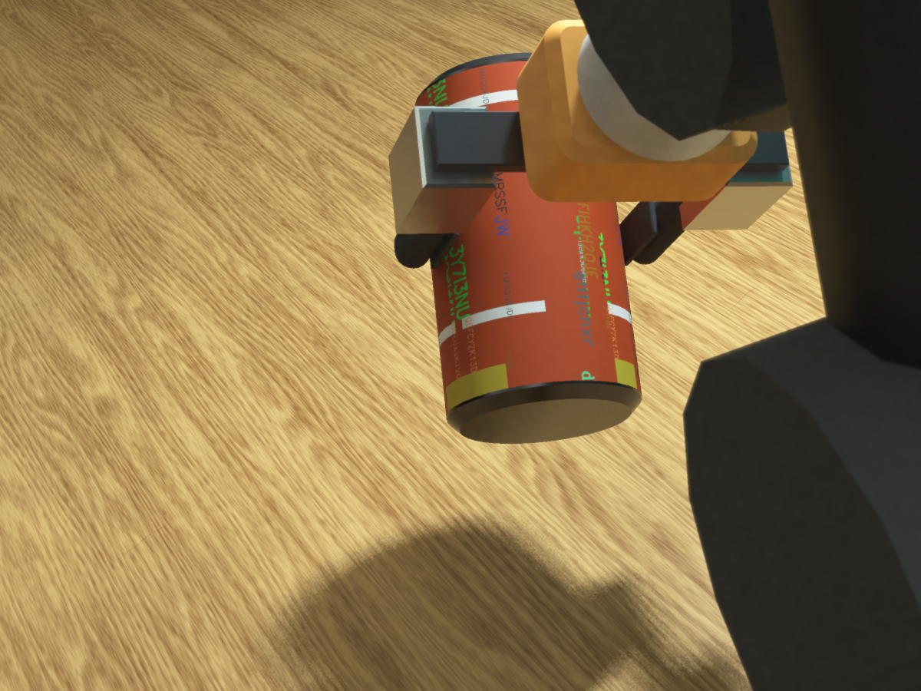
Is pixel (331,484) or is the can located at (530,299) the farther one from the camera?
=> pixel (331,484)
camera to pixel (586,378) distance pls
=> 23.9 in
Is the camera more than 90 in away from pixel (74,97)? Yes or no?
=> no
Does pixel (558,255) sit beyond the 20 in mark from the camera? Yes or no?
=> yes
